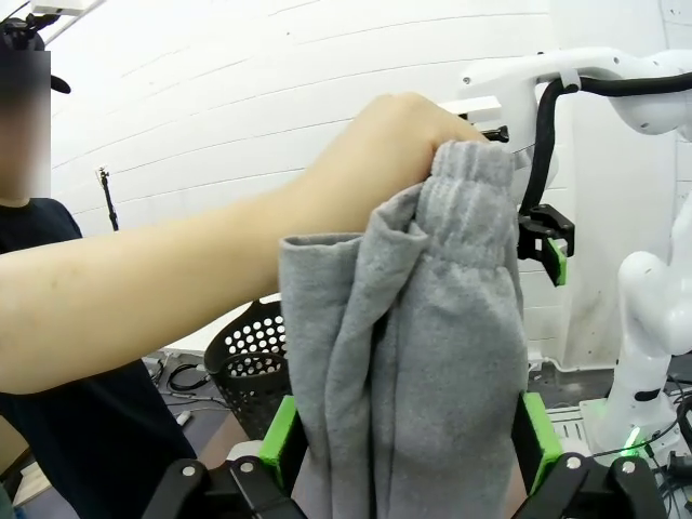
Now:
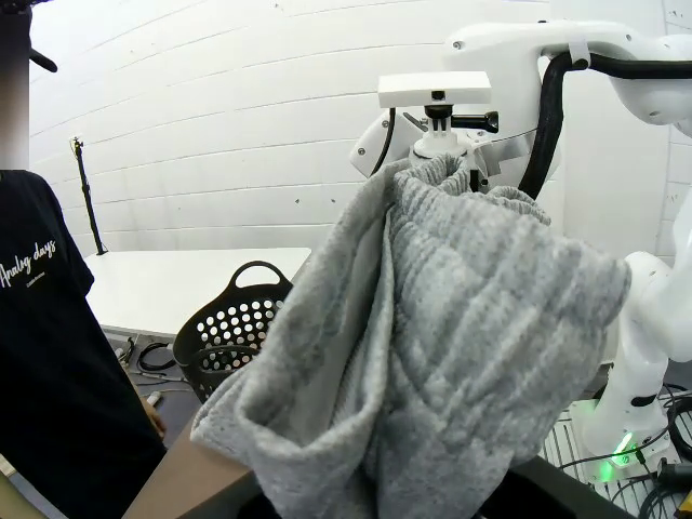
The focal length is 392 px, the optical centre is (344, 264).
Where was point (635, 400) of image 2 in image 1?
[638, 395]
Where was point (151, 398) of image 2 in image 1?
[181, 417]
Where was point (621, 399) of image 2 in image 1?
[627, 395]
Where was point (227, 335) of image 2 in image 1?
[253, 348]
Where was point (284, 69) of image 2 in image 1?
[300, 96]
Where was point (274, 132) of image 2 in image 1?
[293, 156]
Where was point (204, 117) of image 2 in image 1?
[225, 144]
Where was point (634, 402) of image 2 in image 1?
[638, 397]
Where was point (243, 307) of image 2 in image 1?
[267, 322]
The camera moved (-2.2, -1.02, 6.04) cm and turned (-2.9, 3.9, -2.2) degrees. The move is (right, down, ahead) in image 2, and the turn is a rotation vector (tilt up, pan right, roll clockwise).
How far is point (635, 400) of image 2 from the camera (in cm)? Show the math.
Match in image 1: (638, 395)
Lens distortion: too large to triangulate
Estimated depth ≈ 53.4 cm
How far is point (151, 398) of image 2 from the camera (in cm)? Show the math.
Match in image 1: (181, 417)
Lens distortion: too large to triangulate
Estimated depth ≈ 193.8 cm
